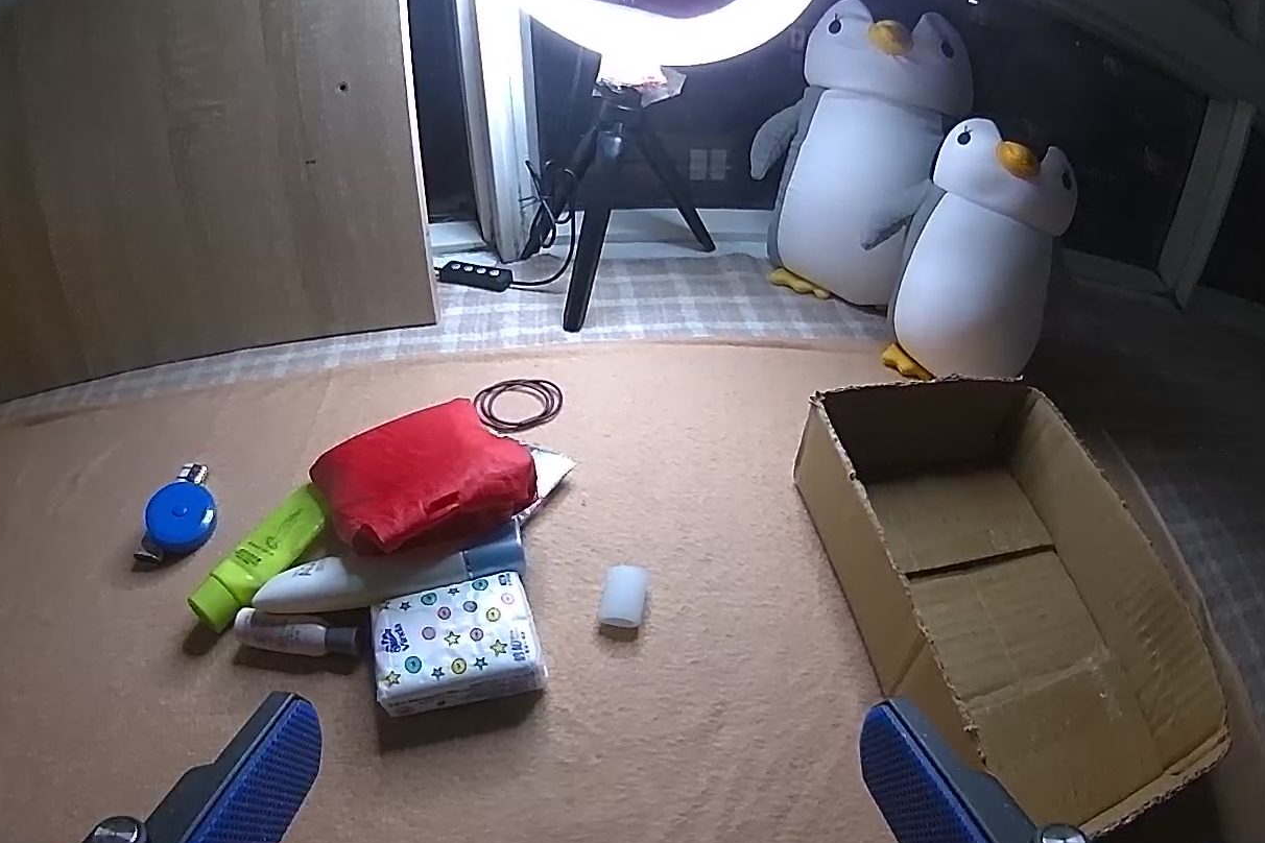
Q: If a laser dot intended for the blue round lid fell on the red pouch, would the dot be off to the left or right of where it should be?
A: right
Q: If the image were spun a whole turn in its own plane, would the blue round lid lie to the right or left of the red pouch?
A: left
